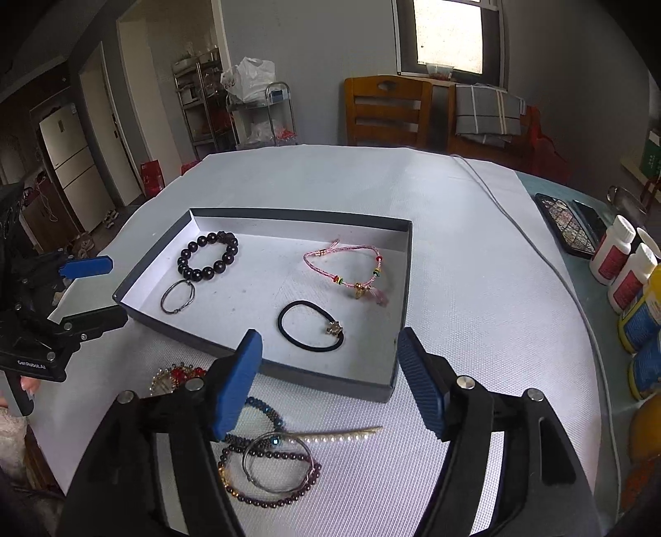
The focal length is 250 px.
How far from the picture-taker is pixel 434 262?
0.847ft

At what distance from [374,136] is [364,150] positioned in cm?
70.3

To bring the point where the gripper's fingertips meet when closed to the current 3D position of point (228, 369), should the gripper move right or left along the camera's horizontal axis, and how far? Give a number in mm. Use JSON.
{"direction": "left", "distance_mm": 36}

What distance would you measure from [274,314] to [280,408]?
8.7 cm

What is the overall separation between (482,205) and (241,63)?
1.163 m

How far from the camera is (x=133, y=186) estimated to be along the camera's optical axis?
8.122 feet

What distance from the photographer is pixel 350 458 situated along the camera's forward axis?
0.454 ft

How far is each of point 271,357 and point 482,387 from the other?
6.62 inches

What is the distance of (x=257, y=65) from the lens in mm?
853

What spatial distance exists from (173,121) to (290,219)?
2551mm

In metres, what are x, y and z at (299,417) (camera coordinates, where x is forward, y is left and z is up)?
(0.163, 0.020, -0.107)

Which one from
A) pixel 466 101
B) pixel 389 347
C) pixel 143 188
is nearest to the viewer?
pixel 389 347

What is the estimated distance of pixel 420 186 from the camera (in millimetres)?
374

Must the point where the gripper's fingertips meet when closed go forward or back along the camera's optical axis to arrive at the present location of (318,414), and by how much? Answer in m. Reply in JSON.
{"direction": "forward", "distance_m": 0.035}

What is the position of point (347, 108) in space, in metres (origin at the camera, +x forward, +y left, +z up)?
(1.047, -0.096, 0.784)

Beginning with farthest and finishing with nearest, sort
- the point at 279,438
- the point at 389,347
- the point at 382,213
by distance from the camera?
the point at 382,213, the point at 389,347, the point at 279,438

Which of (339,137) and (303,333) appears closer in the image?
(303,333)

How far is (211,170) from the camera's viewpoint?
53.7 cm

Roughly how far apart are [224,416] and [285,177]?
0.442m

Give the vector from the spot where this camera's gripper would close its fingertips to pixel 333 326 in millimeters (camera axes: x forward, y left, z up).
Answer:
(79, -4, -9)

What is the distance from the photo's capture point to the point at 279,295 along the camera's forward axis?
0.244 metres

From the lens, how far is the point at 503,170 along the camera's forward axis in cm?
41.4

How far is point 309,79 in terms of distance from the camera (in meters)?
1.000

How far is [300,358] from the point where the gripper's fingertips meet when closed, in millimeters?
78

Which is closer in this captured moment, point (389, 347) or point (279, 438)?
point (279, 438)

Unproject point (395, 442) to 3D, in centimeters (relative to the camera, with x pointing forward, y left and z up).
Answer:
(14.3, -4.7, -11.9)

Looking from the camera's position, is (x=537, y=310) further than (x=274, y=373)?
Yes
